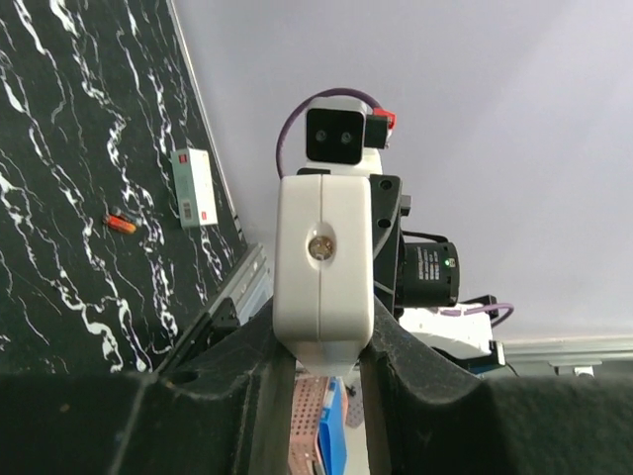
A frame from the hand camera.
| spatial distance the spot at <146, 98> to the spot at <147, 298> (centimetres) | 27.0 |
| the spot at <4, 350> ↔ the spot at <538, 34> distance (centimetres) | 77.8 |
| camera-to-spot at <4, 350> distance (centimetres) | 36.3 |
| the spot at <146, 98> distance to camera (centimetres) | 59.1 |
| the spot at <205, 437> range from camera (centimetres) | 5.0 |
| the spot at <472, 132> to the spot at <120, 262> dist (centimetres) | 58.1 |
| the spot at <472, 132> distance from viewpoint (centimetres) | 72.3 |
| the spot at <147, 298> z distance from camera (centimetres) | 54.8 |
